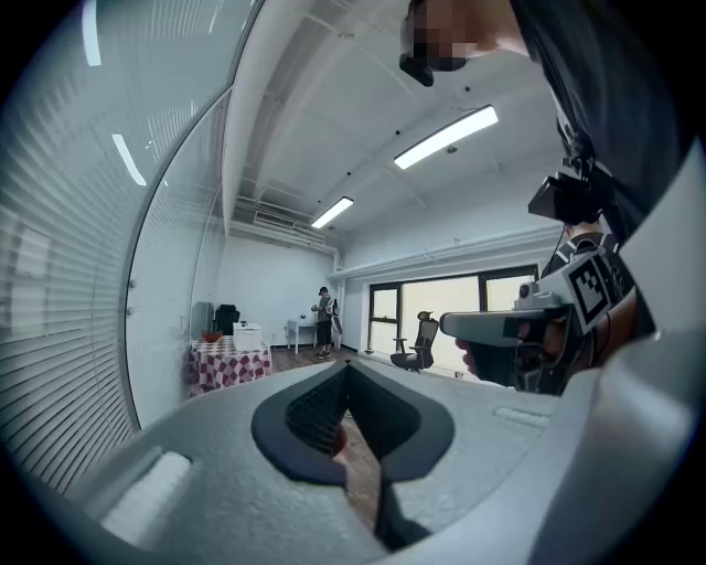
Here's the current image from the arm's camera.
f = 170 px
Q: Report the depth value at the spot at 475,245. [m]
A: 1.93
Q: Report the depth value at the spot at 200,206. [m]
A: 1.02
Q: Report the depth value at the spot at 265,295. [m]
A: 3.82
